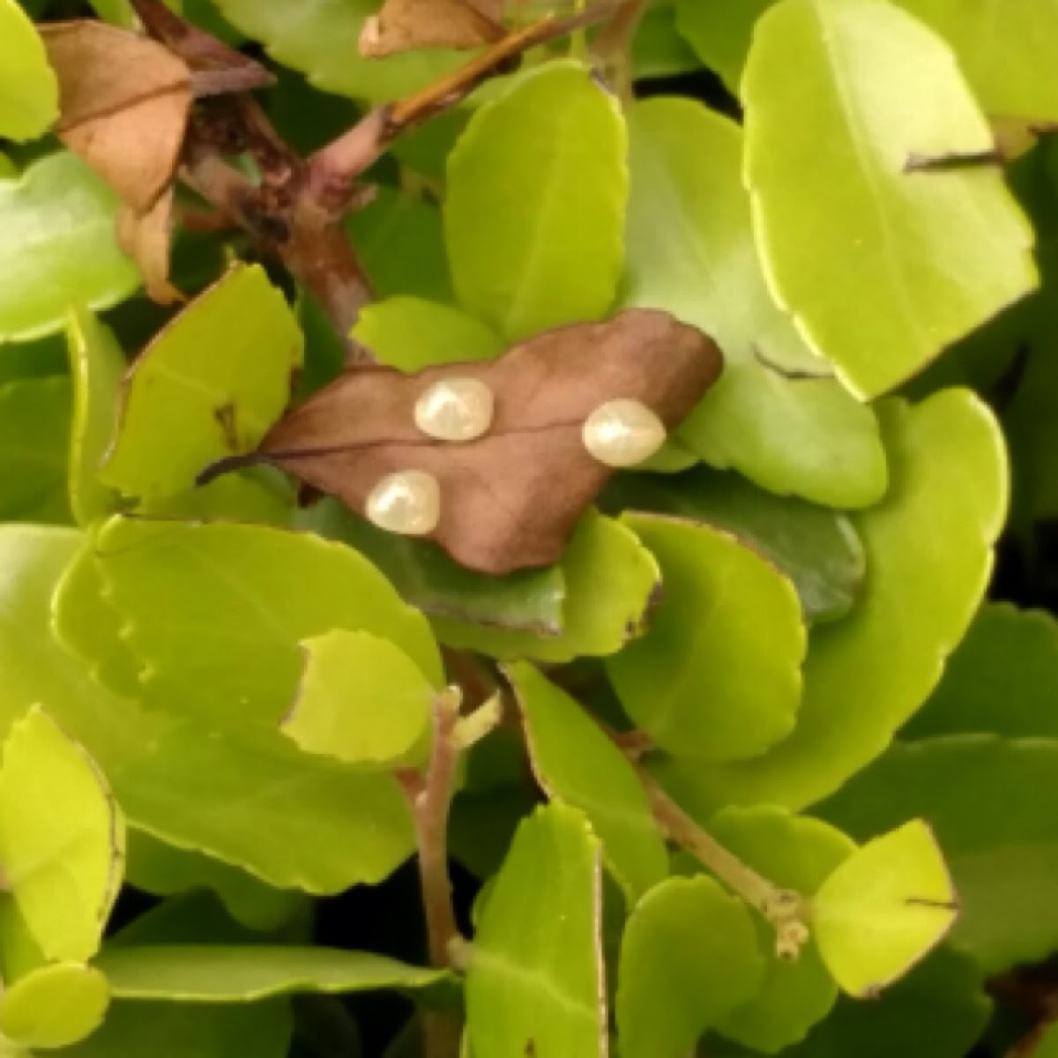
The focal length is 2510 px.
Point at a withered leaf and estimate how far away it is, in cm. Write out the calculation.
Pixel: (522, 440)
Edges: (200, 478), (716, 376)
Span in the image = √((716 − 200)² + (478 − 376)²) = 526 px
Actual span ≈ 2.0 cm
Depth = focal length × actual span ÷ span in the image = 2510 × 2.0 ÷ 526 = 9.5 cm
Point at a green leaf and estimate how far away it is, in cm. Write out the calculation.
Pixel: (884, 624)
Edges: (777, 802), (989, 412)
Span in the image = √((989 − 777)² + (802 − 412)²) = 444 px
Actual span ≈ 1.7 cm
Depth = focal length × actual span ÷ span in the image = 2510 × 1.7 ÷ 444 = 9.6 cm
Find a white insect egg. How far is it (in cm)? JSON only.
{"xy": [455, 409], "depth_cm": 9.4}
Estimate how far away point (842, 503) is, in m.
0.095
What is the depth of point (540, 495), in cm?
9.4
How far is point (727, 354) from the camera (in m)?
0.096
